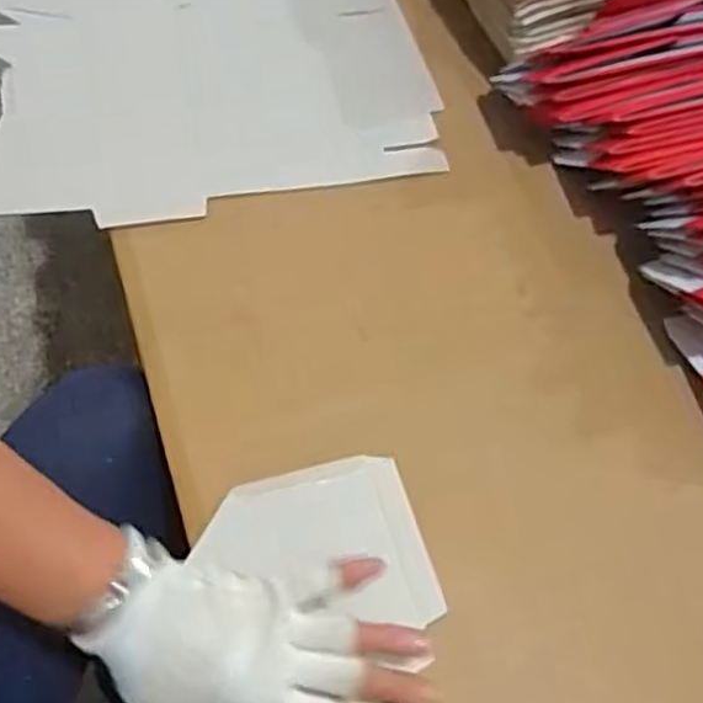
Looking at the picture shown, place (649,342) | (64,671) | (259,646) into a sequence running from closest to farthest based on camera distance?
(259,646)
(64,671)
(649,342)

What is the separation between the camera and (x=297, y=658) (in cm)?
42.0

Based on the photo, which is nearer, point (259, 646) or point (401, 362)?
point (259, 646)

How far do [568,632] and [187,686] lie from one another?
23.1 centimetres

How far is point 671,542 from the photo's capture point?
52.2 centimetres

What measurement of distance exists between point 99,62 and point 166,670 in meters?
0.549

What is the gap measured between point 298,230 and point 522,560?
0.969ft

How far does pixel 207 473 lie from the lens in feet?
1.704

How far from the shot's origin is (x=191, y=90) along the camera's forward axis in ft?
2.336

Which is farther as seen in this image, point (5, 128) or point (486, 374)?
point (5, 128)

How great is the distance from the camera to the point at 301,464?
0.526 metres

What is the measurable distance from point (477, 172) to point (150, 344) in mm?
308

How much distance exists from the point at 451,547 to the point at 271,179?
328 millimetres

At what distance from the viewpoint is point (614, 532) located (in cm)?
52.4

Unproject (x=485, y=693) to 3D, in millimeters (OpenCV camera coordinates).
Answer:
(77, 198, 464)

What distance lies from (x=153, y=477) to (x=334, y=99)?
37.3cm

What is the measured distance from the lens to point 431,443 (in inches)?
21.22

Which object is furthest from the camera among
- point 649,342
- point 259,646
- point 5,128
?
point 5,128

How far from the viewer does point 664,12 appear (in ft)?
2.117

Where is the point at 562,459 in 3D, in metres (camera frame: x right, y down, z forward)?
(0.140, 0.074, 0.546)

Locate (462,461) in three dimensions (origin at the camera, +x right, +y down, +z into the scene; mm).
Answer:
(72, 73, 537)

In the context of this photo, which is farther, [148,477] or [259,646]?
[148,477]

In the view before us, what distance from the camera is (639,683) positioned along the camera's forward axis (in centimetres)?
47.5
